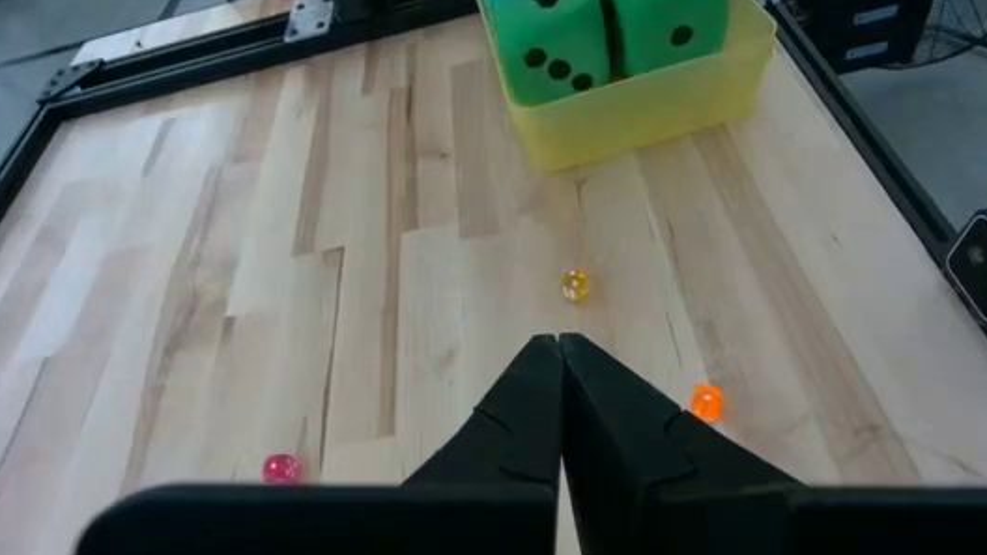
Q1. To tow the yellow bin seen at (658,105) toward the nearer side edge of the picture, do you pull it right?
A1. Yes

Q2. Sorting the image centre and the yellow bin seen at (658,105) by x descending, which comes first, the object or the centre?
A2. The object

